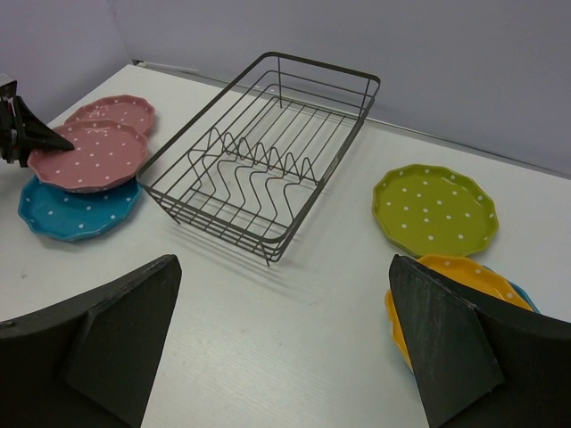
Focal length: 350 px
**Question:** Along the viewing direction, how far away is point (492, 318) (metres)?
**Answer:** Roughly 0.076 m

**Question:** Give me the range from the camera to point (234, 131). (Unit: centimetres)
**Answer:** Roughly 73.1 cm

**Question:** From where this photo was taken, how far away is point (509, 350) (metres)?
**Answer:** Roughly 0.068 m

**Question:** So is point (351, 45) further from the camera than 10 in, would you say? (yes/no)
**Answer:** Yes

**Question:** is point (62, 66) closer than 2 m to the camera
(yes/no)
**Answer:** Yes

